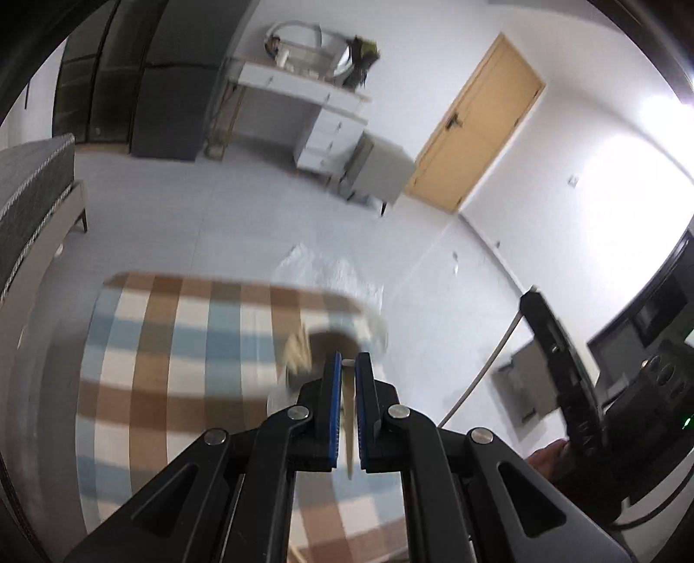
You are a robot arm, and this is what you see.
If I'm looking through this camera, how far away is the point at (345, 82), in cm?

148.7cm

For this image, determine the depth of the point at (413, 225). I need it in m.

2.087m

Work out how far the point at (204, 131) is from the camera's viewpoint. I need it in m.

1.269m

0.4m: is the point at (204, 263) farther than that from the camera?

Yes

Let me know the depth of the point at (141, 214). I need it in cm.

91.7cm

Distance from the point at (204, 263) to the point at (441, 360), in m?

1.118m

